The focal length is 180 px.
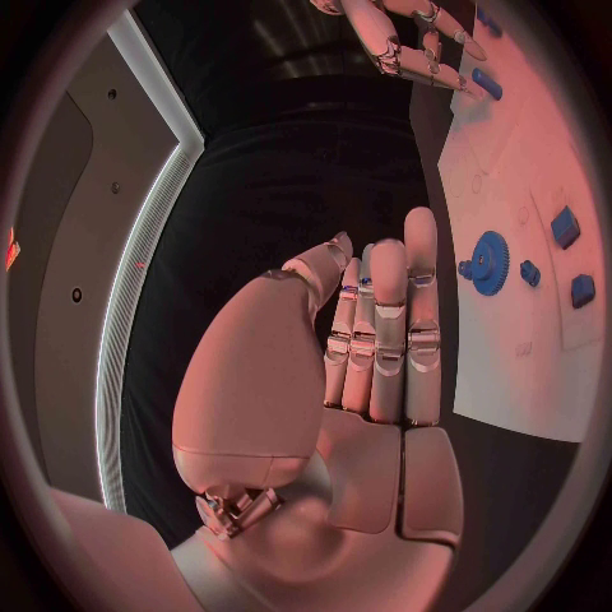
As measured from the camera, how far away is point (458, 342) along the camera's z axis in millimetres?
213

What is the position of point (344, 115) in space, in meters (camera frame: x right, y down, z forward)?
(0.229, -0.976, 0.839)

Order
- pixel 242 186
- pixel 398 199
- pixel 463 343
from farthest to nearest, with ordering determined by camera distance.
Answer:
pixel 242 186 > pixel 398 199 > pixel 463 343

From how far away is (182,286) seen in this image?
841 millimetres

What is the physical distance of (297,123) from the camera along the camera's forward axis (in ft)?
3.011

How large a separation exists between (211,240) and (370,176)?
2.863 ft

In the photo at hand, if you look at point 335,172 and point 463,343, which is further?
point 335,172

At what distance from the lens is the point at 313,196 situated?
2.463 feet

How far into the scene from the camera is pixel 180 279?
859 millimetres

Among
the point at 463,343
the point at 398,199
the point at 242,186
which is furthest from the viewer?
the point at 242,186

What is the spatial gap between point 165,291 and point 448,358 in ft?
4.372

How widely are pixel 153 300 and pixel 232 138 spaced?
45.52 inches

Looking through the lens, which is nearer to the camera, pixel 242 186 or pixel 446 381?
pixel 446 381

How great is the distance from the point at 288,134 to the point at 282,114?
28.4 centimetres

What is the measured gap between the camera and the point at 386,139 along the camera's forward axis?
733mm

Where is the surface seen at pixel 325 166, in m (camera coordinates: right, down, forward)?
(0.086, -0.573, 0.777)

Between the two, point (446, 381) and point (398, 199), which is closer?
point (446, 381)

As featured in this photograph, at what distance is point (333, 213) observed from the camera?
0.708 meters

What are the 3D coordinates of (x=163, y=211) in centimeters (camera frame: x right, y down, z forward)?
(-115.2, -60.7, 101.3)

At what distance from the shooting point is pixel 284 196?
789mm

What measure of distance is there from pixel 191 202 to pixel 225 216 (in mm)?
449

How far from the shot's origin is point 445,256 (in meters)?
0.270

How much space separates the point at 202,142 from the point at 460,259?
191.9 centimetres
